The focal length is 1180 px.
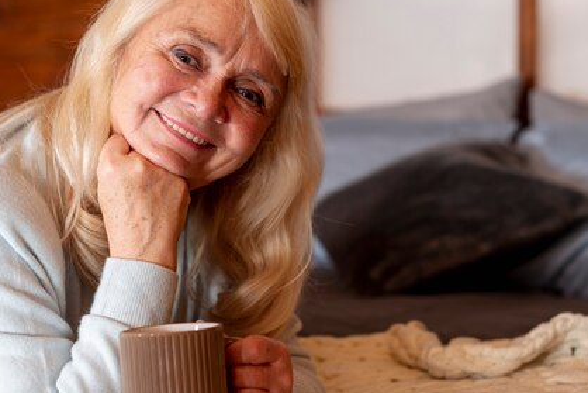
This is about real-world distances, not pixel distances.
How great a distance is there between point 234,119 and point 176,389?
0.41 meters

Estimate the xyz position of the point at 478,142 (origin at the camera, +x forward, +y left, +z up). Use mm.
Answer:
(2608, -407, 117)

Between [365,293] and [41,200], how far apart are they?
1.14 m

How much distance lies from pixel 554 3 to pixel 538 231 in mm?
958

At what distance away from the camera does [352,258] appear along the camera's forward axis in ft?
7.77

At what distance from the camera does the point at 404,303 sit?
7.11ft

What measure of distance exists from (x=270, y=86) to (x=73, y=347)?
0.40 metres

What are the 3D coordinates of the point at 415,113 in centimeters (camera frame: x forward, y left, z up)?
(303, -31, 21)

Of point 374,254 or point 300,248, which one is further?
point 374,254

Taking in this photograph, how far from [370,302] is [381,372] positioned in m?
0.55

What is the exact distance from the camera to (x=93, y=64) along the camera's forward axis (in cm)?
139

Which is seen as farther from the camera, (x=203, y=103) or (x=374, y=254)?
(x=374, y=254)

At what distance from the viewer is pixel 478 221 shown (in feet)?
7.50

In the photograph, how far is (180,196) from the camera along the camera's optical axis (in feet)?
4.17

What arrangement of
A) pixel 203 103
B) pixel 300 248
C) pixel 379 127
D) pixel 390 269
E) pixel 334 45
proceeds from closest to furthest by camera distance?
pixel 203 103 < pixel 300 248 < pixel 390 269 < pixel 379 127 < pixel 334 45

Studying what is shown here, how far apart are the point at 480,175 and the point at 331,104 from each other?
1131 millimetres

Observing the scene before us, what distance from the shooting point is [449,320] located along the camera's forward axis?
1.96 meters

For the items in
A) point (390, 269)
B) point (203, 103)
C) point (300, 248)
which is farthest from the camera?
point (390, 269)

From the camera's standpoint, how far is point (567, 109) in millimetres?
2842

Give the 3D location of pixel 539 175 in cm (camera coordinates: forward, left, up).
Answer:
(241, -50, 4)

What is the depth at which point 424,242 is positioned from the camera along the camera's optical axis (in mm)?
2295

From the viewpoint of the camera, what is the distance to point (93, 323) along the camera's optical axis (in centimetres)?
116
